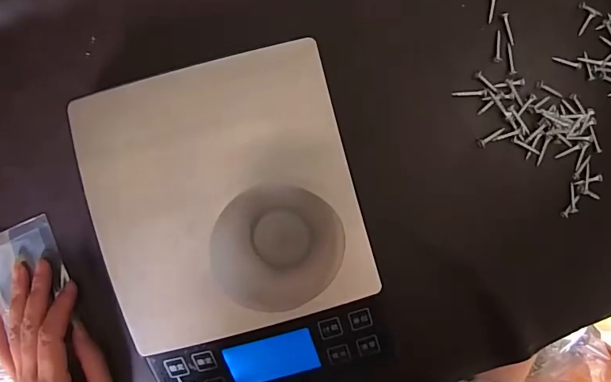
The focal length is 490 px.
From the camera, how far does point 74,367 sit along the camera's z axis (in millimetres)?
289

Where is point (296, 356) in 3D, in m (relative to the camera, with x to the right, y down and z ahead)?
(-0.009, 0.108, 0.306)

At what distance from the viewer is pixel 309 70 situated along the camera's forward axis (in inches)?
10.93

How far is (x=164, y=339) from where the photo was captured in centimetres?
28.1

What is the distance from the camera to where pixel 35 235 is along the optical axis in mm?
305

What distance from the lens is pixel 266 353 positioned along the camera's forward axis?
0.306 metres

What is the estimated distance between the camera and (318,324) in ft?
0.996

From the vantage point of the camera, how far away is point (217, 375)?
303 millimetres

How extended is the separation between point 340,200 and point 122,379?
0.206 m

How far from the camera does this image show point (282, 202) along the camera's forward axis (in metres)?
0.276

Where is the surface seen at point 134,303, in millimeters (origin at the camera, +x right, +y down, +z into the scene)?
(-105, 69, 277)

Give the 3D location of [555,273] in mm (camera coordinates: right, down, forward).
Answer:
(187, 68, 333)

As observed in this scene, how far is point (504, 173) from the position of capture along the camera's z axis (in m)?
0.325
